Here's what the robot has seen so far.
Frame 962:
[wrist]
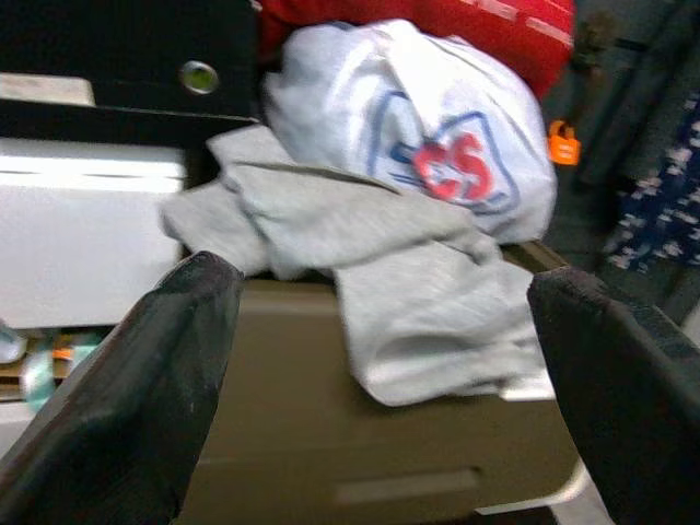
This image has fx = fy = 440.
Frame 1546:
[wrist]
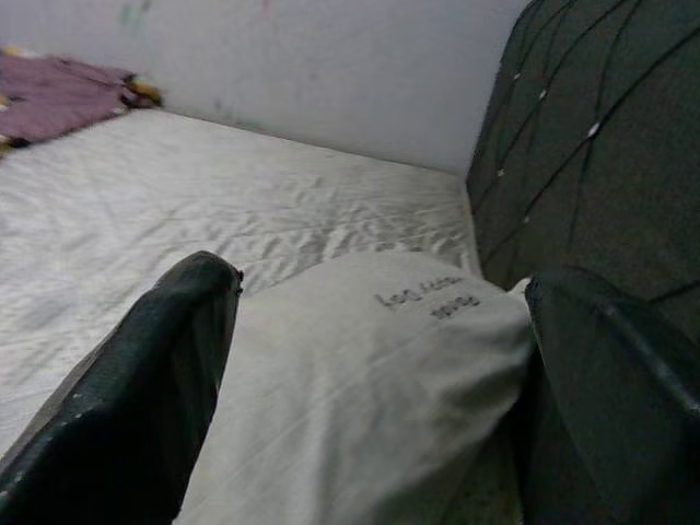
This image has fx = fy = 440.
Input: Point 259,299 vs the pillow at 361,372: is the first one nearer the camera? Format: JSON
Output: {"estimate": false}
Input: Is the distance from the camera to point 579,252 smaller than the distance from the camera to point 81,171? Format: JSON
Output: {"estimate": true}
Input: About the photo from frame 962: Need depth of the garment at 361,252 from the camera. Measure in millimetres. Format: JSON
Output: {"estimate_mm": 322}
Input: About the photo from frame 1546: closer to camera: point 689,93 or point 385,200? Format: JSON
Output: {"estimate": "point 689,93"}
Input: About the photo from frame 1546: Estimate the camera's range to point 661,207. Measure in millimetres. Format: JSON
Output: {"estimate_mm": 359}
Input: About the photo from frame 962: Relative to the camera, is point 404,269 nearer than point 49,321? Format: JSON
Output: {"estimate": true}
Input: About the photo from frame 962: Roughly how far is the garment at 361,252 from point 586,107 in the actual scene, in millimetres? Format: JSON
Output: {"estimate_mm": 738}
